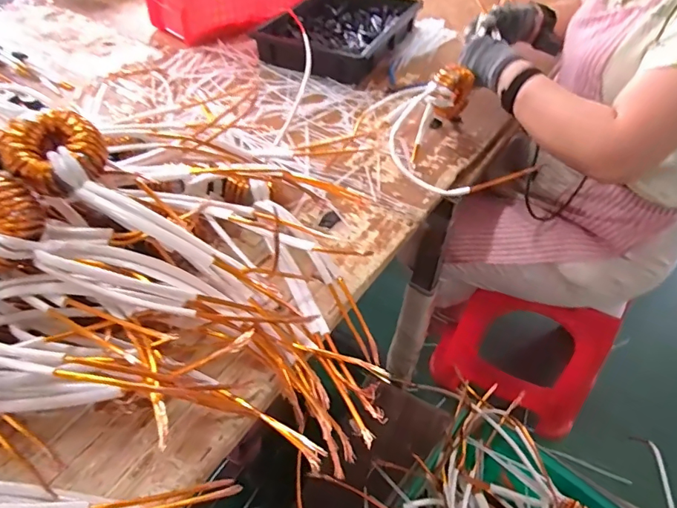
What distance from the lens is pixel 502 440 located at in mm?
762

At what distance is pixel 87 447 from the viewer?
392 mm

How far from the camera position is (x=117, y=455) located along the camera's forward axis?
38.5 cm

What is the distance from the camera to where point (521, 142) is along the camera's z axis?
982 mm

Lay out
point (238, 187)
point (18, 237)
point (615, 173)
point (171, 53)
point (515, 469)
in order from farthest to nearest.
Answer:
point (171, 53)
point (515, 469)
point (615, 173)
point (238, 187)
point (18, 237)

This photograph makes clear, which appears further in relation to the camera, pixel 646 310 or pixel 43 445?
pixel 646 310

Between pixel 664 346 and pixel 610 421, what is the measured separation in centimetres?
44.0

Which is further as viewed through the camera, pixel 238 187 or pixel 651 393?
pixel 651 393

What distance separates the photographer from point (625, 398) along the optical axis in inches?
86.97

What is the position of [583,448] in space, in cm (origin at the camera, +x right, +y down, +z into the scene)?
(119.1, 94.1, 226.3)

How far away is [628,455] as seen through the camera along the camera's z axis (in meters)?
2.094

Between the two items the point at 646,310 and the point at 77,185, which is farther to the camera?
the point at 646,310

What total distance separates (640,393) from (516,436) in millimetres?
1821

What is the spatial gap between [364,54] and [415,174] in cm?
27.7

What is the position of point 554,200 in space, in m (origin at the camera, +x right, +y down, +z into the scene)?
(0.383, -0.095, 0.828)

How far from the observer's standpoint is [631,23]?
64.5cm

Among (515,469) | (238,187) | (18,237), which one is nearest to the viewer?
(18,237)

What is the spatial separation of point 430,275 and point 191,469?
542 mm

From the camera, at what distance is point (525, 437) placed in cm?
74.5

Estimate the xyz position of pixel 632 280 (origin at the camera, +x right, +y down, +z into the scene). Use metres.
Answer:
(0.515, 0.046, 0.816)

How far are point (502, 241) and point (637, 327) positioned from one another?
1.848 m

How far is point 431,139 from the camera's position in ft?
2.458

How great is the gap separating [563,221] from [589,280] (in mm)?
110
